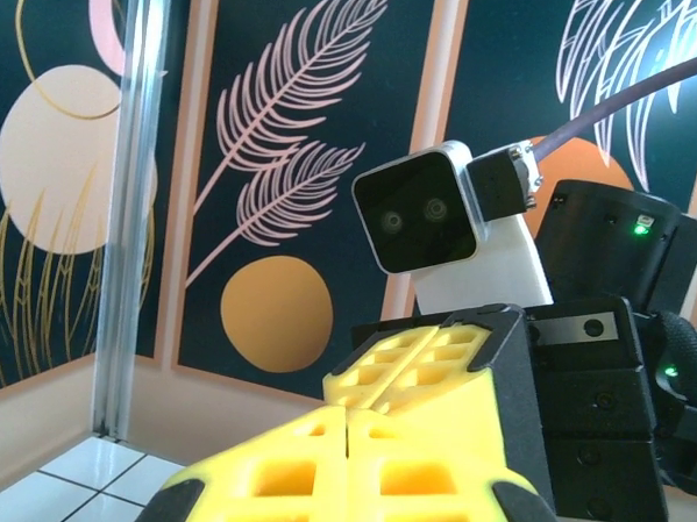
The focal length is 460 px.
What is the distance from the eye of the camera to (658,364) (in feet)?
0.70

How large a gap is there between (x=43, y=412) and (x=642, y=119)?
88.1 centimetres

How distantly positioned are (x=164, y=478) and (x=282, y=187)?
0.43 metres

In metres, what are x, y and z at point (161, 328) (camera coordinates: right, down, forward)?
(-0.302, 0.109, 0.731)

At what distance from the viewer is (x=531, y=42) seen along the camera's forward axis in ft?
1.92

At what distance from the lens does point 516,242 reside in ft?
0.56

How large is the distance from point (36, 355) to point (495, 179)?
0.66 m

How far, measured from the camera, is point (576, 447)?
0.14m

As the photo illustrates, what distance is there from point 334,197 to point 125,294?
0.37 m

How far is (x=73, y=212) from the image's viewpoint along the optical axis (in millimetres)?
619

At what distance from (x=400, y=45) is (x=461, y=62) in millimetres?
83

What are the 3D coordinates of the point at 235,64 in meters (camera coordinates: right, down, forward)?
(-0.164, -0.286, 0.664)

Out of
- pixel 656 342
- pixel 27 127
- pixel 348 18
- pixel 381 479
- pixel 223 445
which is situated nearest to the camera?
pixel 381 479

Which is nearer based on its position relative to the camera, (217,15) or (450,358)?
(450,358)

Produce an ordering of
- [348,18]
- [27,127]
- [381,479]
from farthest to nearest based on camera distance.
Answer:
[348,18], [27,127], [381,479]

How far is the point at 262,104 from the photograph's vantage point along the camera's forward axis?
662 millimetres

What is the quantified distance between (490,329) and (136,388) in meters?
0.75

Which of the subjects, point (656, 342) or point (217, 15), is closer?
point (656, 342)

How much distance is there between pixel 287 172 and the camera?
2.184ft

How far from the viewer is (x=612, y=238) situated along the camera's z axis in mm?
208

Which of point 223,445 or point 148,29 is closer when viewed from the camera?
point 148,29

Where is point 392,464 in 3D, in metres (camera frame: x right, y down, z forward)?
(0.007, 0.032, 0.071)

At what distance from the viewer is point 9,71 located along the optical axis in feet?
1.62
